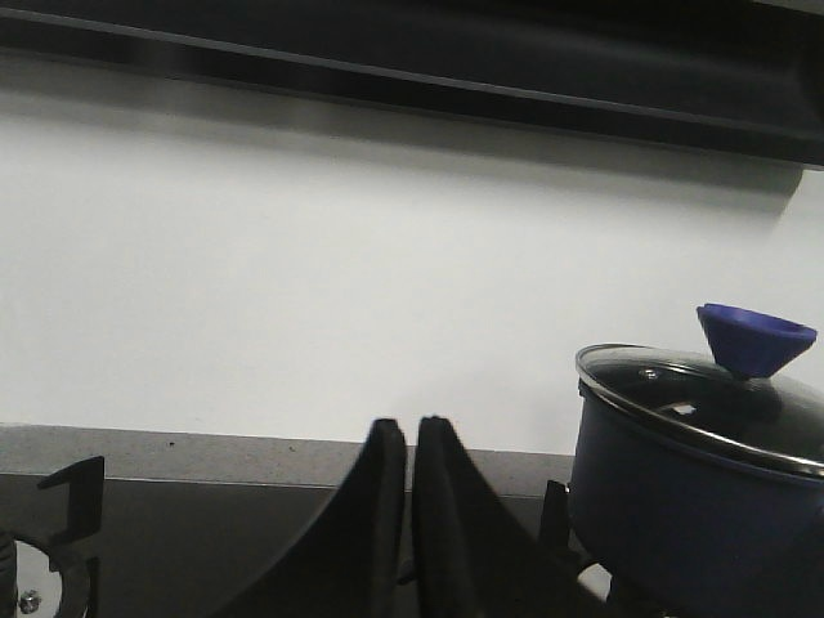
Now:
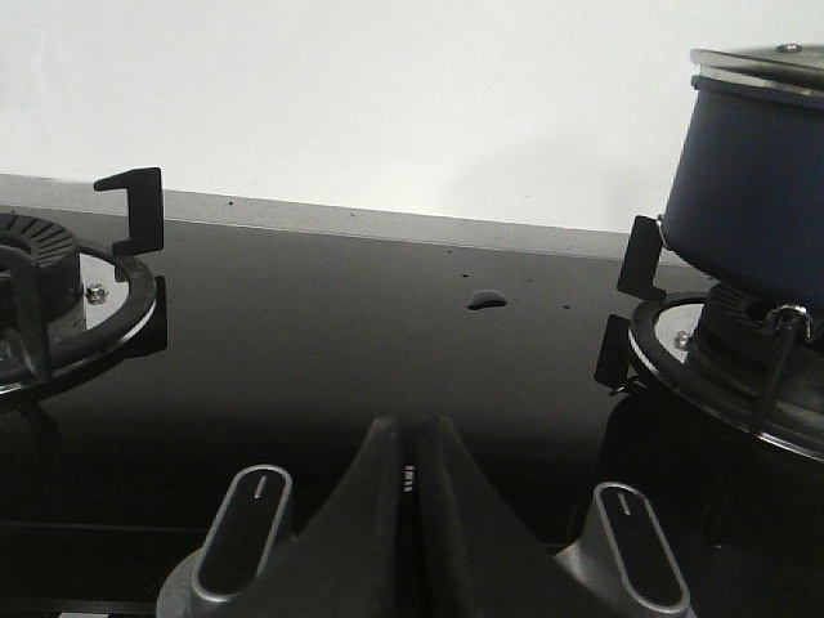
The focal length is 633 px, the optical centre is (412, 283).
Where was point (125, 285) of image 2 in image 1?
[58, 581]
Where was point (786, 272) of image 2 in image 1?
[666, 585]
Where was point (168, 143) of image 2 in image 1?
[115, 385]
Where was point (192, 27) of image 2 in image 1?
[144, 286]
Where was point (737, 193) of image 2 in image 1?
[620, 504]
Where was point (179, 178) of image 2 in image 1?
[124, 416]
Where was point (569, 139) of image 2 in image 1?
[493, 371]
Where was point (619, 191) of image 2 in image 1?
[542, 414]
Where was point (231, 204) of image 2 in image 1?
[172, 444]
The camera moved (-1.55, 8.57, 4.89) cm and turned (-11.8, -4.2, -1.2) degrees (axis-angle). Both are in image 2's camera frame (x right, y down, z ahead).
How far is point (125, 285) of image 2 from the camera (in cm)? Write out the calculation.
Match in image 1: (58, 581)
Lens distortion: small
With the camera's turn undone = (58, 581) rotated by (11.8, 4.2, 1.2) degrees = (134, 420)
Shift in y = 420 - 285 = 135 px
Pixels from centre = 420 - 283 = 137 px
Depth = (focal length * move down - pixels from centre * move ahead) / shift = (633 * 8.57 - 137 * 4.89) / 135 = (5424.81 - 669.93) / 135 = 4754.88 / 135 = 35.2 cm
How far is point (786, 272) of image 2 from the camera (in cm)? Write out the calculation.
Match in image 1: (666, 585)
Lens distortion: small
With the camera's turn undone = (666, 585) rotated by (11.8, 4.2, 1.2) degrees = (696, 449)
Shift in y = 449 - 272 = 177 px
Pixels from centre = 449 - 283 = 166 px
Depth = (focal length * move down - pixels from centre * move ahead) / shift = (633 * 8.57 - 166 * 4.89) / 177 = (5424.81 - 811.74) / 177 = 4613.07 / 177 = 26.1 cm
